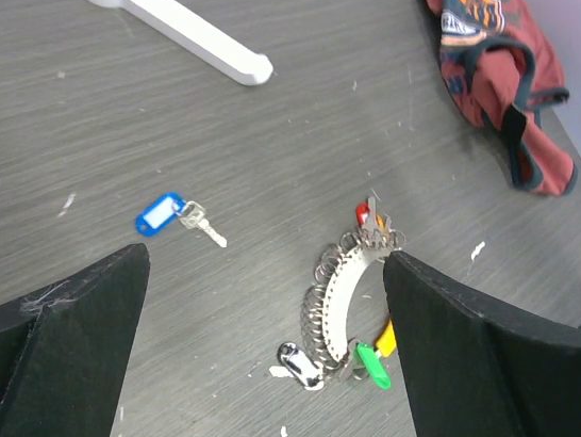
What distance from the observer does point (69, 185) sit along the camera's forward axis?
0.344 meters

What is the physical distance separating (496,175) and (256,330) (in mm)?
382

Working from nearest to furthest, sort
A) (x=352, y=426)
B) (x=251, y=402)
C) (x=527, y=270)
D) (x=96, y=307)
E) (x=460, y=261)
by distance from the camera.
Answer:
(x=96, y=307) < (x=251, y=402) < (x=352, y=426) < (x=460, y=261) < (x=527, y=270)

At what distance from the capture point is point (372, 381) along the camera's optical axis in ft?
1.349

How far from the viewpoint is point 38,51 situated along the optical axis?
0.360 meters

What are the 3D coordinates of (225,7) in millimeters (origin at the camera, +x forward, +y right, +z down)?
(452, -73, -233)

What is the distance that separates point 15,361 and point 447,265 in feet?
1.549

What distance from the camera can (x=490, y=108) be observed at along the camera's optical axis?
0.523 m

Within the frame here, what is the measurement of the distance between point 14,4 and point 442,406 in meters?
0.457

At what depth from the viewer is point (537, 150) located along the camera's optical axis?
541 mm

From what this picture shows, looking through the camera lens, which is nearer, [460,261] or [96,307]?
[96,307]

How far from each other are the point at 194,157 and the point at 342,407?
0.273m

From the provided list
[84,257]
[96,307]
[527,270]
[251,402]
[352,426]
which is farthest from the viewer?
[527,270]

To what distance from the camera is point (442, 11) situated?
1.813 feet

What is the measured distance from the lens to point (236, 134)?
41.9 cm

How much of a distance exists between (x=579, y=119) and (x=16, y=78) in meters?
0.762

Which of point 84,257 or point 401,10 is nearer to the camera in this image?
point 84,257

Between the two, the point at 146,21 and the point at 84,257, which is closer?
the point at 84,257

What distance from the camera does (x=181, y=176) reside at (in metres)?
0.385

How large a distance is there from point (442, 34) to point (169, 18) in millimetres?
385

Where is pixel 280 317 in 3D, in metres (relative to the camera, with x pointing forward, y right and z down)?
(0.391, -0.010, 0.091)

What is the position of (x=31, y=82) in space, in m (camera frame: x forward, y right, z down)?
(0.351, -0.228, -0.120)

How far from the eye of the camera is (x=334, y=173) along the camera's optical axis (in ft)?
1.491
